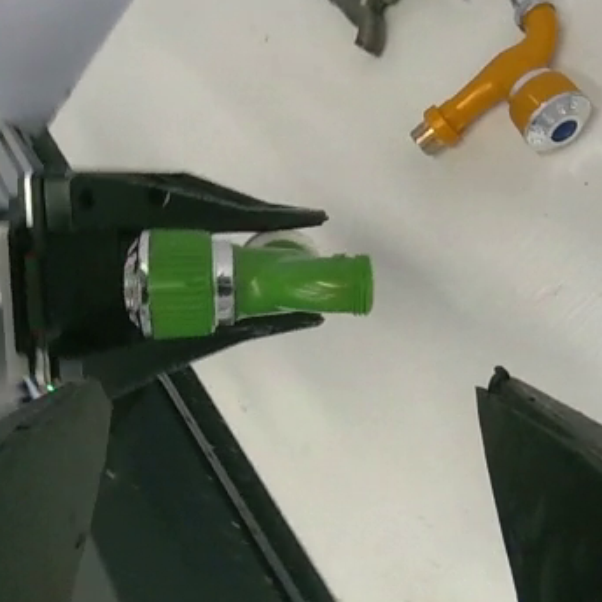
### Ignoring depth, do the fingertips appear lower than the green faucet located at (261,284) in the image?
yes

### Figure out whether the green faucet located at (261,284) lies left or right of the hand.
left

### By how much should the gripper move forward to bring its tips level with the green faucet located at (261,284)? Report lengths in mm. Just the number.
69

